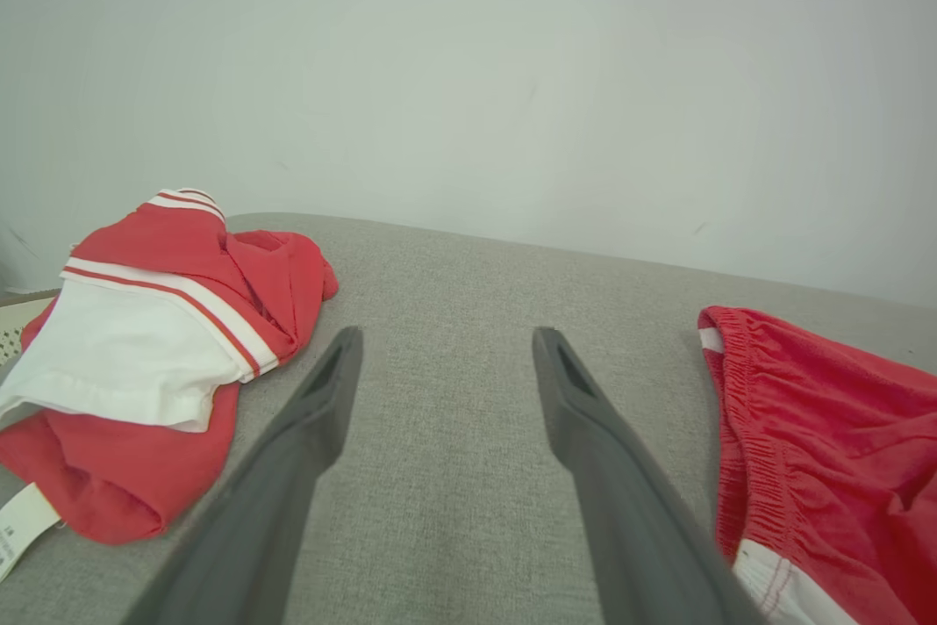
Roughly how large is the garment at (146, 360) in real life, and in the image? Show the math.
Actual size ≈ 16.7 cm
Edges: (51, 503), (231, 234)
Size in pixels = sqrt((231 - 51)^2 + (503 - 234)^2) = 324 px
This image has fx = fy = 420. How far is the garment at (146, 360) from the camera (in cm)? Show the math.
Distance = focal length * actual size / size in pixels = 420 * 16.7 / 324 = 21.6 cm
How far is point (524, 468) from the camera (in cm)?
20.2
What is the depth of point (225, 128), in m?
0.52
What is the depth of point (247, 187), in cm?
56.2
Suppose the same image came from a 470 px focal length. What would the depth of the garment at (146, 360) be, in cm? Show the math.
Distance = focal length * actual size / size in pixels = 470 * 16.7 / 324 = 24.2 cm
